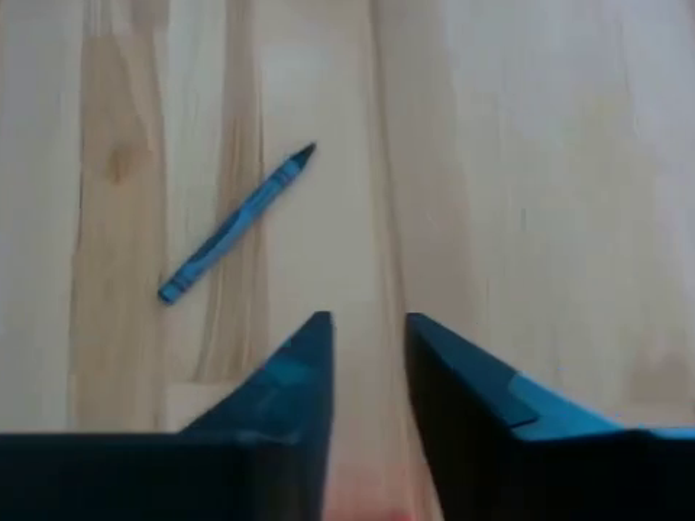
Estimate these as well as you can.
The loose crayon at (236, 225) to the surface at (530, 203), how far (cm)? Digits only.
11.8

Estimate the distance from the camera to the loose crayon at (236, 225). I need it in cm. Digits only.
19.1

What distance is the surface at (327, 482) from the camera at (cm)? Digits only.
17.4

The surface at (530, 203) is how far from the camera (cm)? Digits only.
19.0

